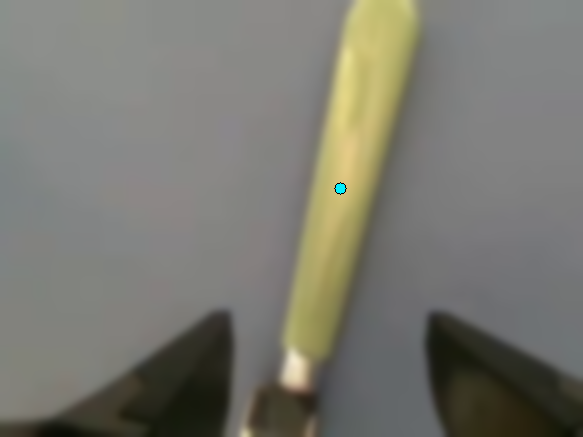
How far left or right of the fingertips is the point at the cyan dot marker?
Right 0.4 centimetres.
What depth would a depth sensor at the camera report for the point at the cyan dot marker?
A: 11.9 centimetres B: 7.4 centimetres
A
